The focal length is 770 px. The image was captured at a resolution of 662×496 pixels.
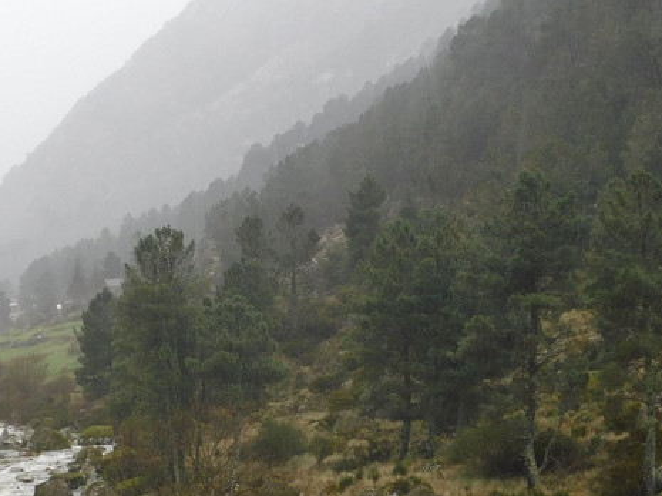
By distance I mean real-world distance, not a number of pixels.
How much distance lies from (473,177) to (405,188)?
369 inches

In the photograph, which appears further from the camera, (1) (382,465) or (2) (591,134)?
(2) (591,134)

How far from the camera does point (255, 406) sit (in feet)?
138

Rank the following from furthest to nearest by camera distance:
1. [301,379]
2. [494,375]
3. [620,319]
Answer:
[301,379] → [494,375] → [620,319]

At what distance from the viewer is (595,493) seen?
2819cm

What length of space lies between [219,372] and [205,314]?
11.2 feet

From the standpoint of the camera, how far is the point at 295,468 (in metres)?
38.0

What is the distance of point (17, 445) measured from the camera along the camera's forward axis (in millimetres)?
51492

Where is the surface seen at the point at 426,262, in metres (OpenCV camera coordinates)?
(4.40, 0.76, 37.49)

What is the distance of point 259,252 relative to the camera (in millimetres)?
64476

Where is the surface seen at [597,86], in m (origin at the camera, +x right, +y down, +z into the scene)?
(22.26, -13.64, 68.86)

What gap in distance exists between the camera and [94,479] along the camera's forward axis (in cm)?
3859

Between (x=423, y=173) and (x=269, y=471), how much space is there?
4966cm

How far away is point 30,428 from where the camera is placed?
59.4m

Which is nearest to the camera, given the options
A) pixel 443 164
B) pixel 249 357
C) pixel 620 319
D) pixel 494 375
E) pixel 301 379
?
pixel 620 319

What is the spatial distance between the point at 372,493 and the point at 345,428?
38.8 ft

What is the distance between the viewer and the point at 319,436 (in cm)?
4245

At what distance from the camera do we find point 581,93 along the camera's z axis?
69810 millimetres

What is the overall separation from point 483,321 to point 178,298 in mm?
17950

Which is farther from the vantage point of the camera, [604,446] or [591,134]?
[591,134]

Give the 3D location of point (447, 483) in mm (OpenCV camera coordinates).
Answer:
(4645, 9663, 31964)

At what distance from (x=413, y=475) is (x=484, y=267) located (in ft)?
31.0
